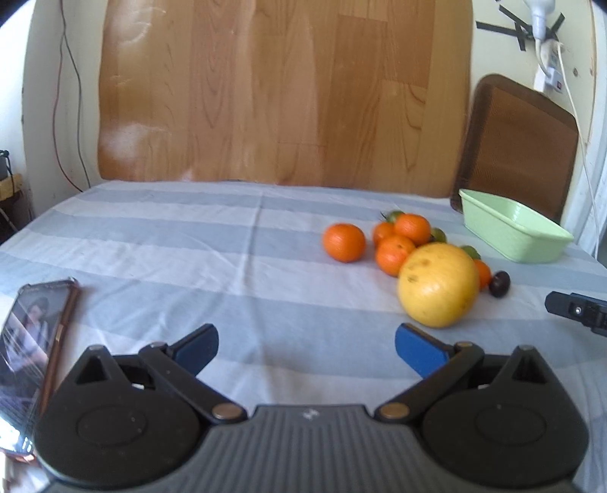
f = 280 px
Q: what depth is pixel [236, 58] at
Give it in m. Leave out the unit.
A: 0.400
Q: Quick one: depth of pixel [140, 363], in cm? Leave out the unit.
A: 7.9
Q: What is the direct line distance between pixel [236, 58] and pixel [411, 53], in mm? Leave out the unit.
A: 317
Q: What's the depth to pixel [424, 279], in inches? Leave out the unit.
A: 7.2
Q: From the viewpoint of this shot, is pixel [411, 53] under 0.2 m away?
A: no
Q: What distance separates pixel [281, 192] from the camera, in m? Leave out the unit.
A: 0.457
